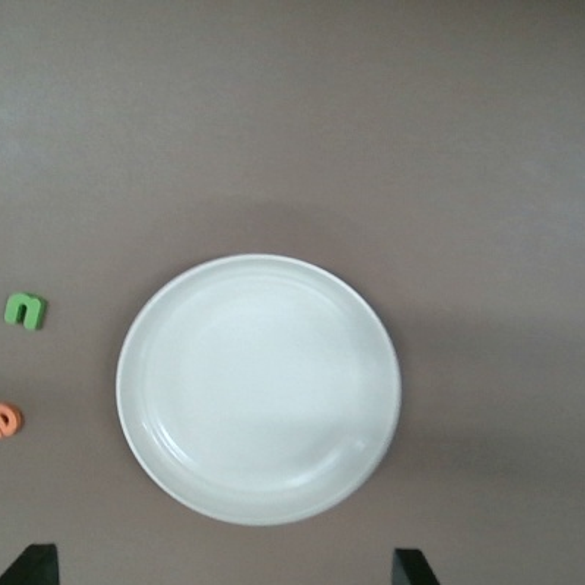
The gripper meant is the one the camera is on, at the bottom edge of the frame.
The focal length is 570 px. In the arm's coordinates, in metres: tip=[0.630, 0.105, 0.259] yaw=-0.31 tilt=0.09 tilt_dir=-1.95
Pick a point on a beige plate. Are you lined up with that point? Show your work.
Beige plate: at (257, 387)
Where the gripper would land: (251, 364)
Error right in the image ≈ 0.005 m
Error up in the image ≈ -0.017 m
Image right, in the arm's axes = (cos(yaw), sin(yaw)) = (cos(-0.31), sin(-0.31)) = (0.952, -0.305)
Image up, in the arm's axes = (-sin(yaw), cos(yaw)) = (0.305, 0.952)
Move = error right · image right + error up · image up = 0.005 · (0.952, -0.305) + (-0.017) · (0.305, 0.952) = (0.000, -0.018) m
Goal = tip + move = (0.630, 0.105) + (0.000, -0.018) = (0.630, 0.087) m
Distance to move = √(0.000² + (-0.018)²) = 0.018 m
Lined up (within 0.02 m)? 0.018 < 0.02, so yes
